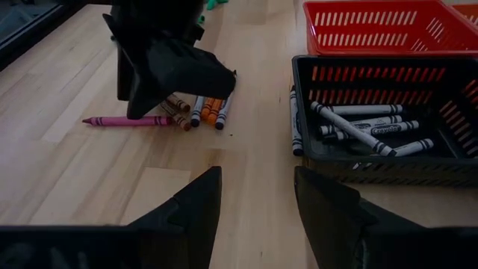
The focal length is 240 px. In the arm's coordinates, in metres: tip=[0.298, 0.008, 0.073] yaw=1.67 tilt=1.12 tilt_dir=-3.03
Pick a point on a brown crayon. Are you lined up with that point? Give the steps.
Brown crayon: at (178, 118)
Where the gripper would land if it went straight down: (260, 244)
Gap right in the picture ≈ -0.076 m
Gap up in the picture ≈ 0.119 m
Picture right, in the arm's axes = (cos(yaw), sin(yaw)) = (cos(1.67), sin(1.67)) = (-0.099, 0.995)
Picture up, in the arm's axes = (-sin(yaw), cos(yaw)) = (-0.995, -0.099)
Move = gap right × picture right + gap up × picture up = -0.076 × (-0.099, 0.995) + 0.119 × (-0.995, -0.099) = (-0.111, -0.087) m
Goal = tip + move = (0.298, 0.008) + (-0.111, -0.087) = (0.187, -0.079) m
Length of the move = √((-0.111)² + (-0.087)²) = 0.141 m
Lined up (within 0.02 m)? 0.141 ≥ 0.02, so no
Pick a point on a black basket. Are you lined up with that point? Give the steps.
Black basket: at (430, 84)
Where the gripper would land if it went straight down: (260, 244)
Gap right in the picture ≈ 0.164 m
Gap up in the picture ≈ 0.126 m
Picture right, in the arm's axes = (cos(yaw), sin(yaw)) = (cos(1.67), sin(1.67)) = (-0.099, 0.995)
Picture up, in the arm's axes = (-sin(yaw), cos(yaw)) = (-0.995, -0.099)
Move = gap right × picture right + gap up × picture up = 0.164 × (-0.099, 0.995) + 0.126 × (-0.995, -0.099) = (-0.142, 0.151) m
Goal = tip + move = (0.298, 0.008) + (-0.142, 0.151) = (0.156, 0.159) m
Length of the move = √((-0.142)² + 0.151²) = 0.207 m
Lined up (within 0.02 m)? 0.207 ≥ 0.02, so no
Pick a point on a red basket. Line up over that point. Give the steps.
Red basket: at (390, 28)
Where the gripper would land if it went straight down: (260, 244)
Gap right in the picture ≈ 0.171 m
Gap up in the picture ≈ 0.234 m
Picture right, in the arm's axes = (cos(yaw), sin(yaw)) = (cos(1.67), sin(1.67)) = (-0.099, 0.995)
Picture up, in the arm's axes = (-sin(yaw), cos(yaw)) = (-0.995, -0.099)
Move = gap right × picture right + gap up × picture up = 0.171 × (-0.099, 0.995) + 0.234 × (-0.995, -0.099) = (-0.250, 0.147) m
Goal = tip + move = (0.298, 0.008) + (-0.250, 0.147) = (0.048, 0.155) m
Length of the move = √((-0.250)² + 0.147²) = 0.290 m
Lined up to begin with (within 0.02 m)? 0.290 ≥ 0.02, so no
